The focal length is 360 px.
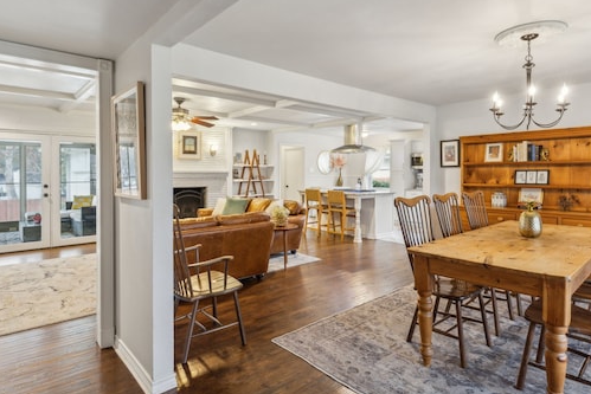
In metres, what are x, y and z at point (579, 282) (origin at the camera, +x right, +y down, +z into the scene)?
(1.66, 0.49, 2.11)

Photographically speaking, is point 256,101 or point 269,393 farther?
point 256,101

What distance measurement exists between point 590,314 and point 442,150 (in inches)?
139

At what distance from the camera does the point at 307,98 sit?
362cm

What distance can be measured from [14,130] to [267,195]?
4.96 meters

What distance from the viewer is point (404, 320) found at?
322 cm

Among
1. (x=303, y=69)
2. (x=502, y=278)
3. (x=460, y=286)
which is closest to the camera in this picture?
(x=502, y=278)

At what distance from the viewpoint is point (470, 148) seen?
5.10m

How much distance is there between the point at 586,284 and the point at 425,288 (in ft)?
4.43

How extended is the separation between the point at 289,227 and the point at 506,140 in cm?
314

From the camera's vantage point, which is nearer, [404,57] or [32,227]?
[404,57]

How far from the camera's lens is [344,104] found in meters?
3.96

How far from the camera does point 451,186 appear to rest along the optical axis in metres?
5.38

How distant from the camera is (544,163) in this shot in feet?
14.6

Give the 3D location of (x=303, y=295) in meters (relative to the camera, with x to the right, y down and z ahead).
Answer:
(0.09, 1.04, 3.88)

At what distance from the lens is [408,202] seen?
2840 mm

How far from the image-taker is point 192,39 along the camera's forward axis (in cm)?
262

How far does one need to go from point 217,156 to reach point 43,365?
565 cm

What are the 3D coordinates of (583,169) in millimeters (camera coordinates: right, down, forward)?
(3489, -335, 4327)

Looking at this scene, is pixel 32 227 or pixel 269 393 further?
pixel 32 227

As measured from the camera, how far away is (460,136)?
16.9 ft

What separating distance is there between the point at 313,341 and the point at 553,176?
12.5 ft

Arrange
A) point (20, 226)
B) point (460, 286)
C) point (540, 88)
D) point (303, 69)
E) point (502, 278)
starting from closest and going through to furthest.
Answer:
point (502, 278), point (460, 286), point (303, 69), point (540, 88), point (20, 226)
